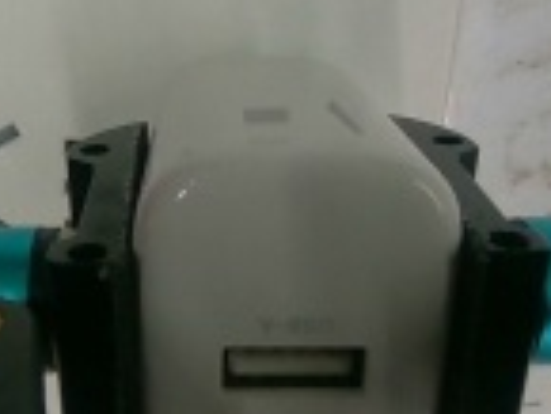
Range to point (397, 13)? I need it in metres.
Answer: Estimated at 0.125 m.
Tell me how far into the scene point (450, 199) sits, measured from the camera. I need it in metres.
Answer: Somewhere near 0.084 m.
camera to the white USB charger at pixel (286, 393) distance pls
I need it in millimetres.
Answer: 87 mm, roughly.
